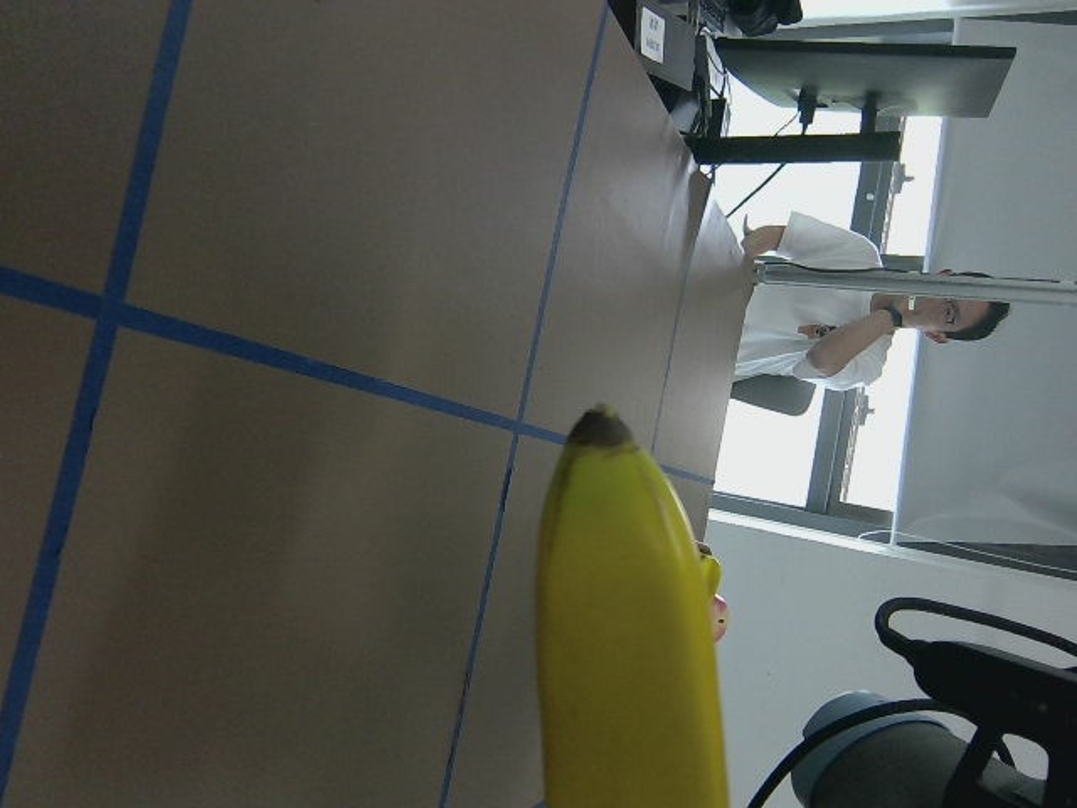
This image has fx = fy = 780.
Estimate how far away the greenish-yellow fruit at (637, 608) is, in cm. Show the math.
Actual size ≈ 3.0 cm
Endpoints: (538, 614), (706, 605)
Apparent size = √((706 - 538)² + (614 - 605)²) = 168 px
Distance from the camera = focal length · actual size / apparent size = 780 · 3.0 / 168 = 13.9 cm
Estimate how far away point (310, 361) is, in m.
0.441
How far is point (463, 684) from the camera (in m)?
0.664
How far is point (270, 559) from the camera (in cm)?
43.6
